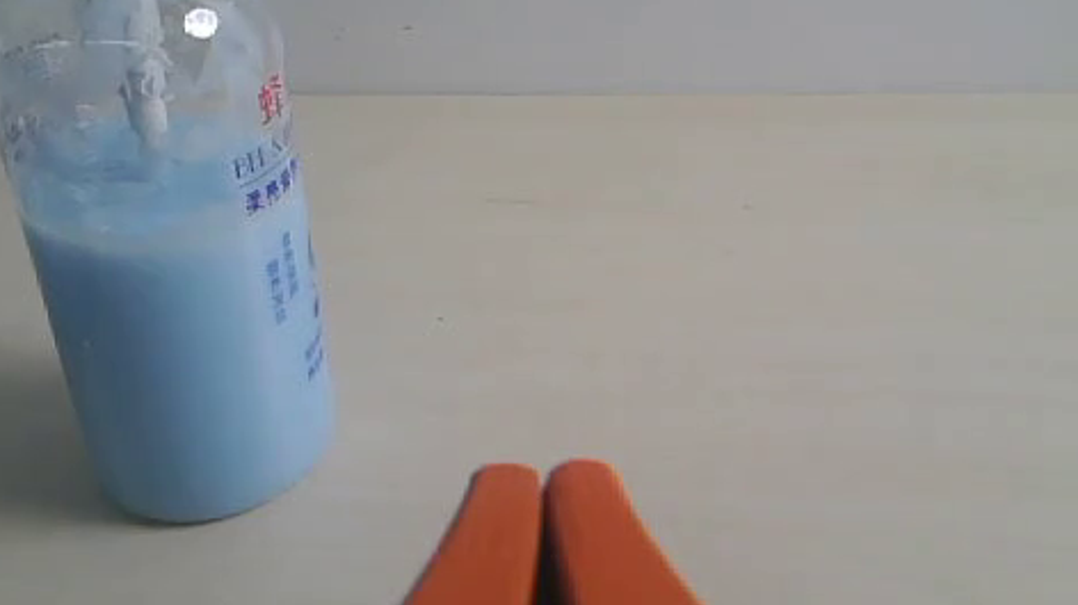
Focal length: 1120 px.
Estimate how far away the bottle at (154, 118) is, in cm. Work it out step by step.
True span ≈ 8.2 cm
Edge pixels: (4, 161), (283, 83)
Span in the image = sqrt((283 - 4)^2 + (161 - 83)^2) = 290 px
Distance = focal length * true span / span in the image = 1120 * 8.2 / 290 = 31.7 cm
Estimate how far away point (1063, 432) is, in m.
0.414
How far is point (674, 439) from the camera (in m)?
0.413
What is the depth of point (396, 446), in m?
0.415
